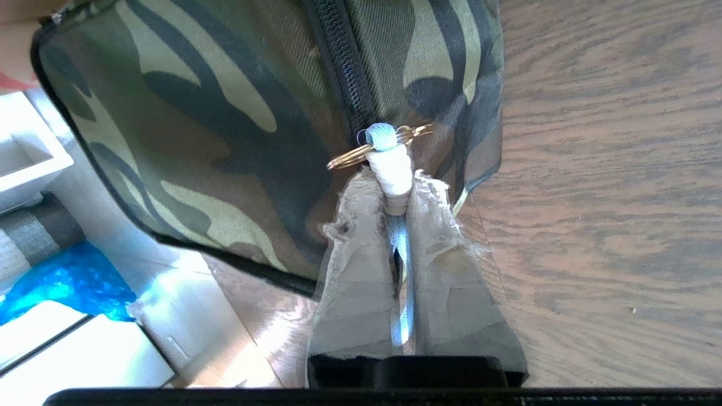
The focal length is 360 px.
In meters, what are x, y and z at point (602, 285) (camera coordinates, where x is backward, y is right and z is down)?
(-0.300, 0.198, 0.068)

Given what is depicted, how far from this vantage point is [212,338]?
112.3 centimetres

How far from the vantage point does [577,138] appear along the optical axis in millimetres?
257

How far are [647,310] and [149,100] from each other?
0.400 meters

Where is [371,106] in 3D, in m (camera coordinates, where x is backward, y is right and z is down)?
(-0.152, 0.003, -0.040)

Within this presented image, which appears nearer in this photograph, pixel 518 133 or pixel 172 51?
pixel 172 51

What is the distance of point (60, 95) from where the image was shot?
302 mm

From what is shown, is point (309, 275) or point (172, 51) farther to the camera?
point (309, 275)

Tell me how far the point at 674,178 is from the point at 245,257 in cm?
30.2

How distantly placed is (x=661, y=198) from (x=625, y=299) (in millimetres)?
98

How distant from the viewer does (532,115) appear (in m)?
0.268

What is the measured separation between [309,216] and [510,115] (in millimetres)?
177

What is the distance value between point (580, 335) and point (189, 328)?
1228mm

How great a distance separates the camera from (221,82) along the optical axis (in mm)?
187

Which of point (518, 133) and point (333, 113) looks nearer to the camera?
point (333, 113)

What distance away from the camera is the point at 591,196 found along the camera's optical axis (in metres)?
0.270

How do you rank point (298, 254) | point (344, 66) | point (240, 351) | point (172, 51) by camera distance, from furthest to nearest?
1. point (240, 351)
2. point (298, 254)
3. point (172, 51)
4. point (344, 66)

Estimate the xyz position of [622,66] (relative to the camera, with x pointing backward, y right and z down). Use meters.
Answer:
(-0.222, 0.159, -0.084)

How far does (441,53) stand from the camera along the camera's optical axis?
174mm

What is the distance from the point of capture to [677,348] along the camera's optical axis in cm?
28.9

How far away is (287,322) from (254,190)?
598 millimetres

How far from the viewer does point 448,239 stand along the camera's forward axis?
0.093 metres

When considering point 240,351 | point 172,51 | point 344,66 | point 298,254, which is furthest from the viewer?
point 240,351
